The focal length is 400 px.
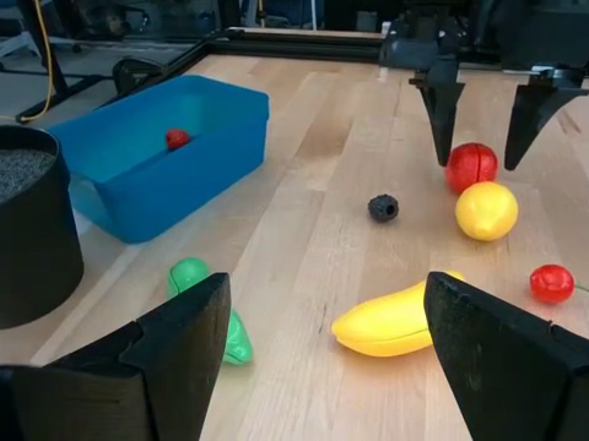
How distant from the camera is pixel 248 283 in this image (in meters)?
0.284

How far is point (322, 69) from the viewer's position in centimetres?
62.7

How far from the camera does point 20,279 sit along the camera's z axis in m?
0.238

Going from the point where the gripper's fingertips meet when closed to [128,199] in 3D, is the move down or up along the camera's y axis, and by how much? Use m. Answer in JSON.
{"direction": "up", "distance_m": 0.036}

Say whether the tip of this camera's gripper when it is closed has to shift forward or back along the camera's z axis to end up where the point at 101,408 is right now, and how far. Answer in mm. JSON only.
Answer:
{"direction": "back", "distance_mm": 60}

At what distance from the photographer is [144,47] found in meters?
3.401

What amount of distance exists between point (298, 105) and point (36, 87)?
3.109 metres

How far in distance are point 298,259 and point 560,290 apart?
0.174 m

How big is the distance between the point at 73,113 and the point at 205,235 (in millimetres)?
2602

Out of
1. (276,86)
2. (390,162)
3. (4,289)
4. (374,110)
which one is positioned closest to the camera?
(4,289)

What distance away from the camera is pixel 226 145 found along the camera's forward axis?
35.1 centimetres

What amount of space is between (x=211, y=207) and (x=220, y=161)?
0.138ft

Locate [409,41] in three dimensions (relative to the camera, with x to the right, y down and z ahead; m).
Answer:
(0.085, -0.133, 0.295)

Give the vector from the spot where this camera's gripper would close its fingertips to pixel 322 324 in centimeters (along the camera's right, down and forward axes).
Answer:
(0.9, 4.7, 14.6)

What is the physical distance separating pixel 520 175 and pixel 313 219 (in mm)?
210

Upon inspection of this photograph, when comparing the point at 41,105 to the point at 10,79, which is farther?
the point at 10,79

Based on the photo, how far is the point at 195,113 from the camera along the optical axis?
0.443 metres

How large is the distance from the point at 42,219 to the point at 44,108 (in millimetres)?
2802

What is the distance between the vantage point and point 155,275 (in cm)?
29.3

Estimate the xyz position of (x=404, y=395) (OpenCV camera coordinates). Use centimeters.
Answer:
(6.0, 9.6, 21.7)

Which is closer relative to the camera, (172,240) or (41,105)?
(172,240)

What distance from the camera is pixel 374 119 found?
1.586 feet

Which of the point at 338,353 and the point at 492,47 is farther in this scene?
the point at 492,47

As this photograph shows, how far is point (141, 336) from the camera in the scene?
0.068 meters

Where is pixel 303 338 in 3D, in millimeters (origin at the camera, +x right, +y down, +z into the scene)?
(6, 74, 247)

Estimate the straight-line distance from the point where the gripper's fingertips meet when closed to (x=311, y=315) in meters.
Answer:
0.157

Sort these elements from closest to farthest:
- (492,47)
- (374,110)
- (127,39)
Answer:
(492,47)
(374,110)
(127,39)
